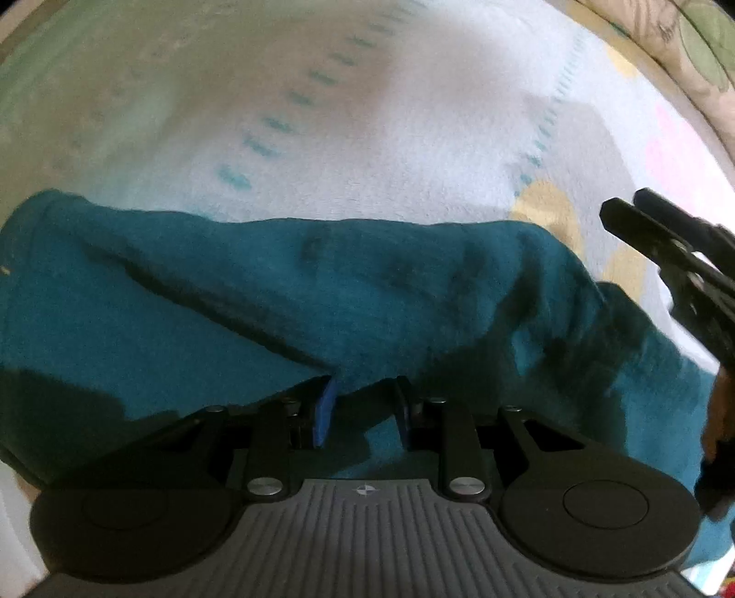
[request] Which one is closer to the lens, the teal pants at (x=285, y=295) or the white patterned bed sheet at (x=368, y=115), in this image? Use a full sentence.
[reply] Of the white patterned bed sheet at (x=368, y=115) and the teal pants at (x=285, y=295), the one nearer the lens is the teal pants.
[request] How far off is the point at (x=566, y=170) from whoever took this picture? Use a full sentence.
[reply] Seen from the camera, the point at (x=566, y=170) lies at a depth of 20.3 cm.
[request] For this image, is the camera closer to the point at (x=271, y=157) or not, when compared with the point at (x=279, y=255)?
[reply] no
[request] Can you tell me which is farther away, the point at (x=389, y=77) or the point at (x=280, y=374)? Use a full sentence.
[reply] Given the point at (x=389, y=77) and the point at (x=280, y=374), the farther one from the lens is the point at (x=389, y=77).
[request] Could you estimate how far the point at (x=558, y=220) is from the camera? Tell me briefly.
[reply] The depth of the point at (x=558, y=220) is 19.5 cm.
[request] In this picture, how far from the camera is the point at (x=245, y=79)? Use a full sentence.
[reply] The distance between the lens and the point at (x=245, y=79) is 17.6 cm.
